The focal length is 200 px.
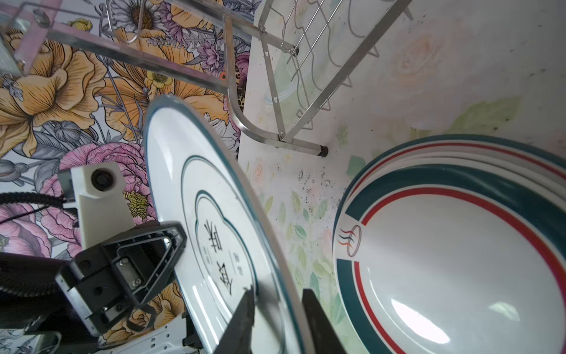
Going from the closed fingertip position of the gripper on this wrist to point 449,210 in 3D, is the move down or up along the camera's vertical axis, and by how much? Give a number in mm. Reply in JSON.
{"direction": "up", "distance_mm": 34}

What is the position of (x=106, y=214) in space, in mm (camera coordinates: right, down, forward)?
(-174, 25, 201)

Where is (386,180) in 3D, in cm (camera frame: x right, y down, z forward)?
(10.5, -0.6, 19.2)

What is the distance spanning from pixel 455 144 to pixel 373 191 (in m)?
0.073

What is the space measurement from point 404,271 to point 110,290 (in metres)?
0.270

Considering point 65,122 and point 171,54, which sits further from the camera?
point 171,54

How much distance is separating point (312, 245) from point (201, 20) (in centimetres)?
73.0

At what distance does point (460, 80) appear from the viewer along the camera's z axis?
17.5 centimetres

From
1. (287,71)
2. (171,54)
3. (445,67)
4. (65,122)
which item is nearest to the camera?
(445,67)

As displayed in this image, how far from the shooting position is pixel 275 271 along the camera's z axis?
0.220 feet

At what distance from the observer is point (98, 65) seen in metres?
0.529

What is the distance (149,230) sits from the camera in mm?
174

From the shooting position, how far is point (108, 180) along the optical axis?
0.670 ft

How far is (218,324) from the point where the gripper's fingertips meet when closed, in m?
0.094

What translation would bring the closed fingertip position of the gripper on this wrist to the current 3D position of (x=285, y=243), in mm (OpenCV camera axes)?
(18, 53, 297)

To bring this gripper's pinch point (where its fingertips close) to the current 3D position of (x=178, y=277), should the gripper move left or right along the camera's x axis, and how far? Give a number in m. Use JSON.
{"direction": "left", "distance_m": 0.097}

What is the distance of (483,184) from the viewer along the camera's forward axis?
136 millimetres

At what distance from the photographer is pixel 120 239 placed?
0.177m

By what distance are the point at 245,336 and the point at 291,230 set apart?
0.315 m

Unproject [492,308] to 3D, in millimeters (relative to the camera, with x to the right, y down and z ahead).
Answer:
(148, 77, 135)

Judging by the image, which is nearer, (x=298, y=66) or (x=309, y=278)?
(x=309, y=278)

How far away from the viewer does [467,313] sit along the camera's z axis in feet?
0.483

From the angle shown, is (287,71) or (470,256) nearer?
(470,256)

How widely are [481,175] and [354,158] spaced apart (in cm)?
13.7

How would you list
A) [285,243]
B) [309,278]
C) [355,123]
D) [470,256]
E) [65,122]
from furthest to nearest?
1. [65,122]
2. [285,243]
3. [309,278]
4. [355,123]
5. [470,256]

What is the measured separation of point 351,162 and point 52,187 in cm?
73.1

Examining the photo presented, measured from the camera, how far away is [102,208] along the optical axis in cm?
19.9
